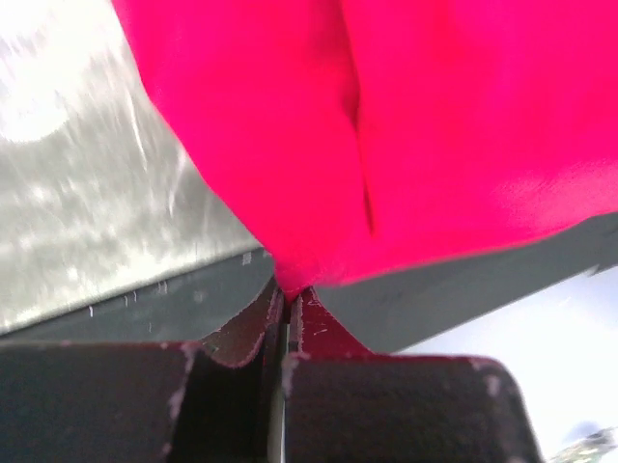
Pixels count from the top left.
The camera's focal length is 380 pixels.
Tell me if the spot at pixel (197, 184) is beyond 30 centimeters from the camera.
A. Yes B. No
B
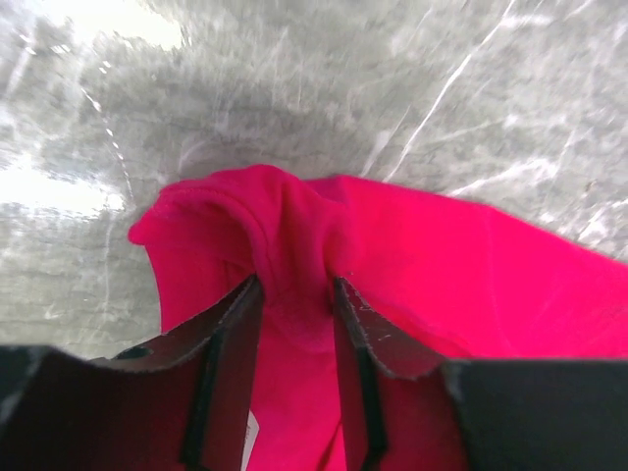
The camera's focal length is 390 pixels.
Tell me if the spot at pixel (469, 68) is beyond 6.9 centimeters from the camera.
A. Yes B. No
A
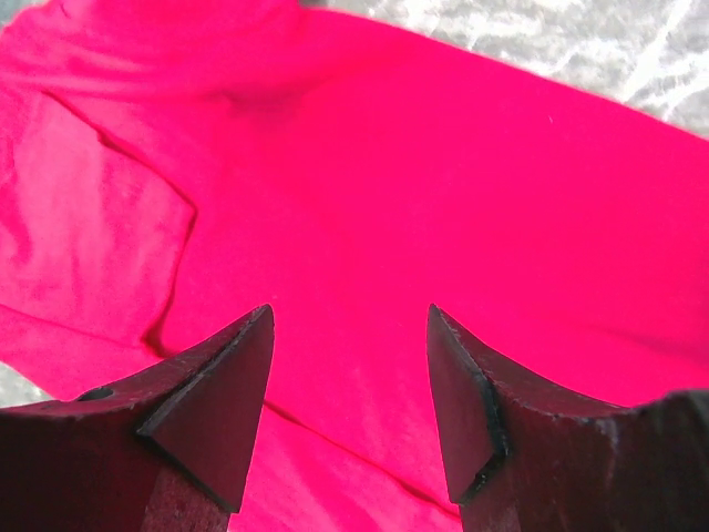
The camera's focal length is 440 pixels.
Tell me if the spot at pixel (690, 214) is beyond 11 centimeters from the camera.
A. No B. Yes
B
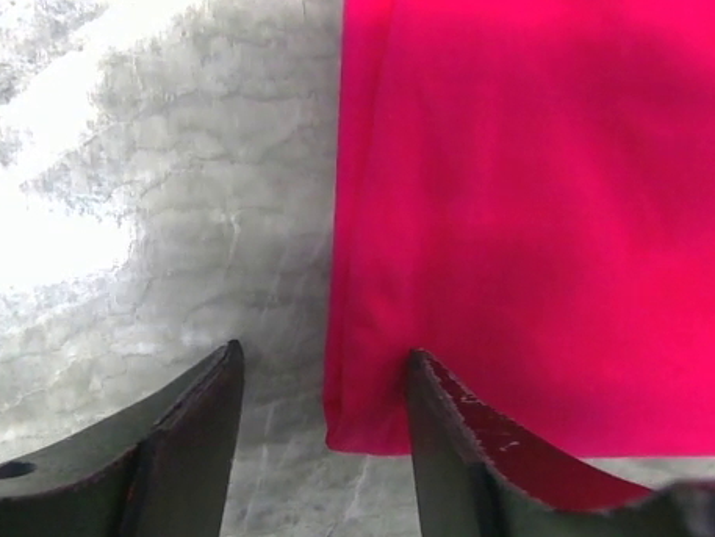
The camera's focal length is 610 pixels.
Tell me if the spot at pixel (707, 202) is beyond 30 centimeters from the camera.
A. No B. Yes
A
